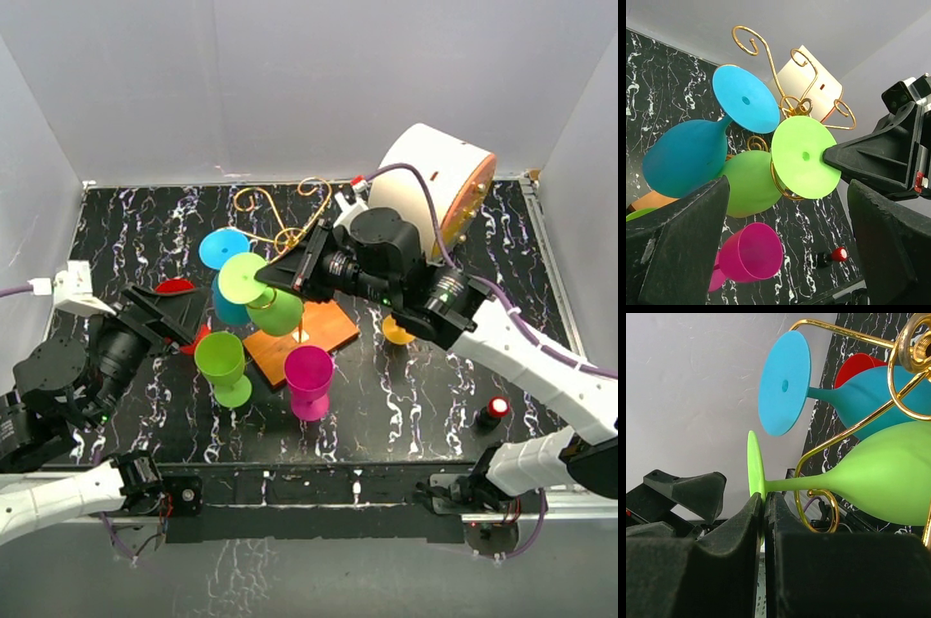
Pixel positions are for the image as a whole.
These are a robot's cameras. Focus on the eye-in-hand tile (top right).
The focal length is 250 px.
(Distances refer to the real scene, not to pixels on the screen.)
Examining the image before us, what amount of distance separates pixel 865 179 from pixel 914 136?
67mm

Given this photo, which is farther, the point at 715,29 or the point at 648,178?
the point at 715,29

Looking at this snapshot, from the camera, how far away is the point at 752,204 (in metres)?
0.264

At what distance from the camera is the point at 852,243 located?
814 mm

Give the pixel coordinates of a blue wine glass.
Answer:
[686,158]

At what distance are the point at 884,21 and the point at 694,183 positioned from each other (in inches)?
33.27

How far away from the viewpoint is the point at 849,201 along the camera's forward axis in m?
0.144

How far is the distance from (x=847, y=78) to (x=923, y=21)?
0.319m

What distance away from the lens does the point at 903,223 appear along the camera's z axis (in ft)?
0.264

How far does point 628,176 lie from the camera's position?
45.8 cm

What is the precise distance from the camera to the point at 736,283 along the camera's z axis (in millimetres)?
493

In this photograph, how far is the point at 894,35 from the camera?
87.0cm

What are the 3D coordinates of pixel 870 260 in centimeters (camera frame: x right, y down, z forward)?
(4.0, 4.7, 10.6)

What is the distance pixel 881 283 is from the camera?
9.2cm

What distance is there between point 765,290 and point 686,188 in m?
0.354

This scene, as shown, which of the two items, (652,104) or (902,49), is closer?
(652,104)

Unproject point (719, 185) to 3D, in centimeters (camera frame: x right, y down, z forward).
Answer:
(-3.2, 1.8, 13.8)

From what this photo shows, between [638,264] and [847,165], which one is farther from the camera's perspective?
[847,165]
